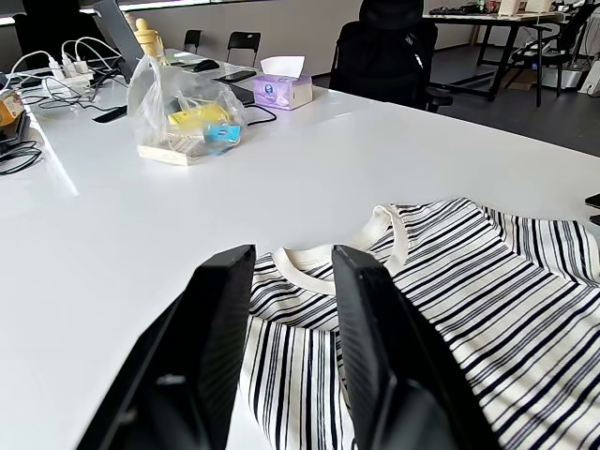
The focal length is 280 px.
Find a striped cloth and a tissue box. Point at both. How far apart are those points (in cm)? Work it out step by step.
Striped cloth: at (504, 285), depth: about 25.9 cm
Tissue box: at (276, 91), depth: about 68.9 cm
Offset in the image plane: about 47.3 cm
Depth offset = 68.9 - 25.9 = 43.0 cm
Straight-line distance = sqrt(offset in the image plane^2 + depth offset^2) = sqrt(47.3^2 + 43.0^2) = 63.9 cm
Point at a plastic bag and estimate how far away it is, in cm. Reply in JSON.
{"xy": [182, 112], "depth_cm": 47.4}
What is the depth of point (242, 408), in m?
0.189
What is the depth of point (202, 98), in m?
0.524
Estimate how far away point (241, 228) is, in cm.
34.2
